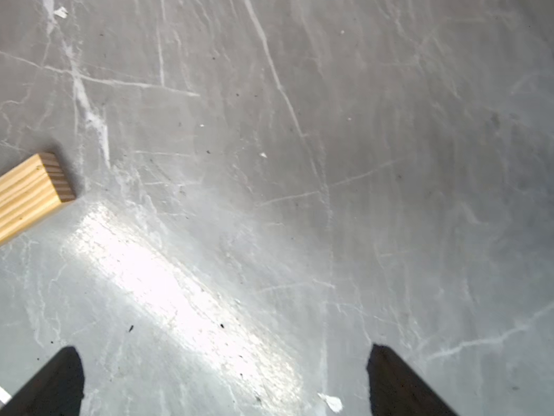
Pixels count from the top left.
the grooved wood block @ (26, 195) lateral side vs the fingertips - Left
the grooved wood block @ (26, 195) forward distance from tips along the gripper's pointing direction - 104 mm
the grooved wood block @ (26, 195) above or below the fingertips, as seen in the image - Above
